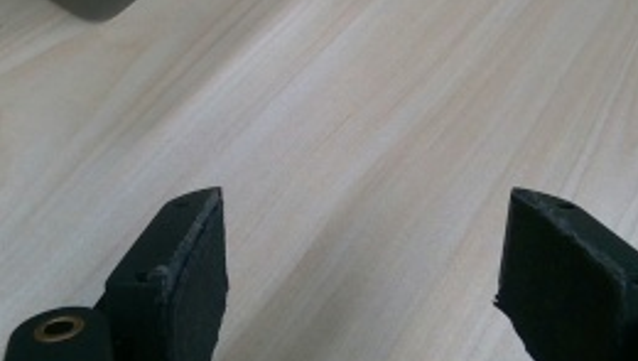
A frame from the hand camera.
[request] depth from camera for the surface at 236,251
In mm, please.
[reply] 170 millimetres.
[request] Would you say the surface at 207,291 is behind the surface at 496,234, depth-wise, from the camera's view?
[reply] Nope.
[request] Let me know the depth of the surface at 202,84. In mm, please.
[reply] 194 millimetres.
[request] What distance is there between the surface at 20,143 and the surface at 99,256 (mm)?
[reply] 48 millimetres.
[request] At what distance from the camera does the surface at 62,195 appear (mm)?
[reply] 169 millimetres.
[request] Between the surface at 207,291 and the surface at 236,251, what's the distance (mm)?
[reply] 82 millimetres.
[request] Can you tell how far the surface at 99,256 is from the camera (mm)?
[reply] 162 millimetres.
